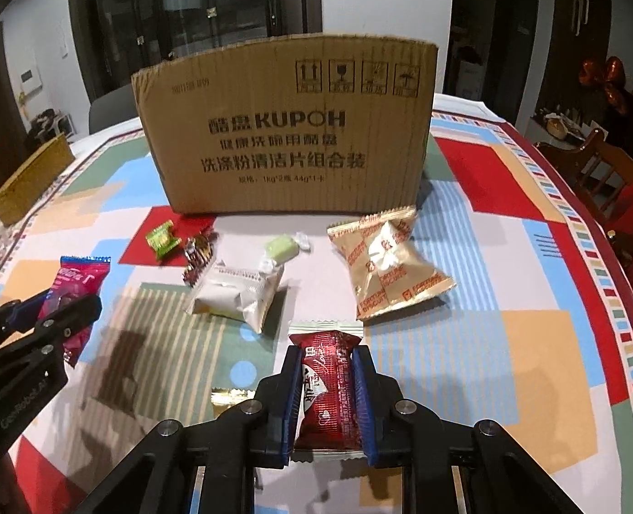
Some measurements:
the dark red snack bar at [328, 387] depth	10 centimeters
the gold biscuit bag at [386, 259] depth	17 centimeters
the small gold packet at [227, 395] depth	14 centimeters
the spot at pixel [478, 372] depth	15 centimeters
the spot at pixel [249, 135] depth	19 centimeters
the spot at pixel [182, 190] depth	24 centimeters
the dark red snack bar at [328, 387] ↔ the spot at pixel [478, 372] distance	11 centimeters
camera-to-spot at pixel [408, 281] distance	17 centimeters
